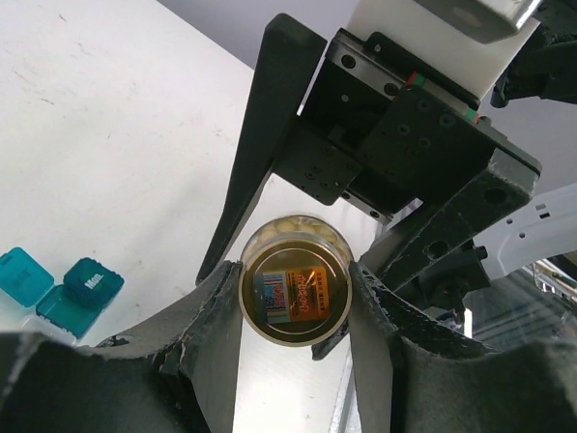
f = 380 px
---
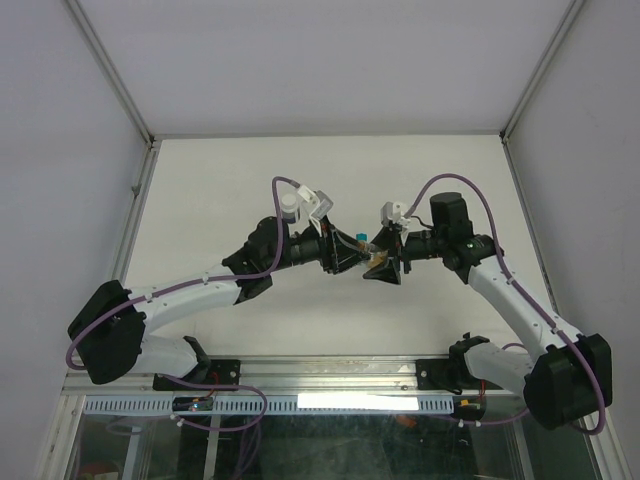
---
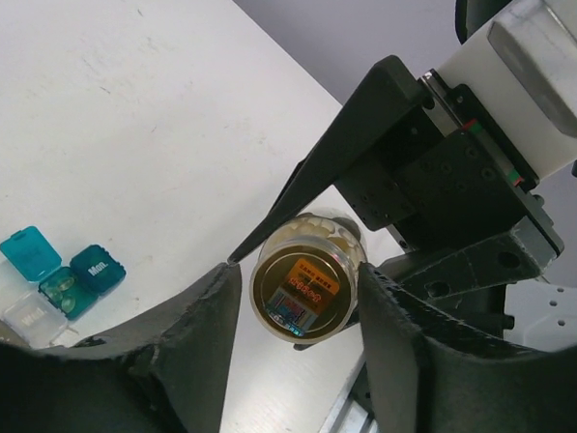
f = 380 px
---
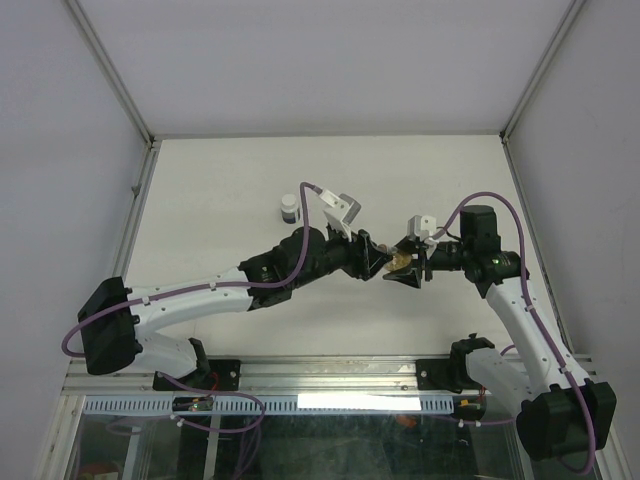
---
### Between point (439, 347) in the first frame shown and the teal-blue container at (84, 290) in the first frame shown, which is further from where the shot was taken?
The teal-blue container at (84, 290) in the first frame shown

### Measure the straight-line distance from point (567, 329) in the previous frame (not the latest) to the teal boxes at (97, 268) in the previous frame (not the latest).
39.0 cm

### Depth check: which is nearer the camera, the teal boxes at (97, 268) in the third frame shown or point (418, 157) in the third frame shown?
Point (418, 157) in the third frame shown

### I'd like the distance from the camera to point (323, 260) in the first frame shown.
13.0 cm

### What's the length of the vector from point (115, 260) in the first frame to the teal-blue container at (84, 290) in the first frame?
5.1 cm

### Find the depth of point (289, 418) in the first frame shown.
34.2 cm

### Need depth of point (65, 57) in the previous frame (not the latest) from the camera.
42.8 cm

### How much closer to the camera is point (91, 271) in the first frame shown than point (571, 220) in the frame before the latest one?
25.7 cm

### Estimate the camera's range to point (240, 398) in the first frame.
33.1 cm

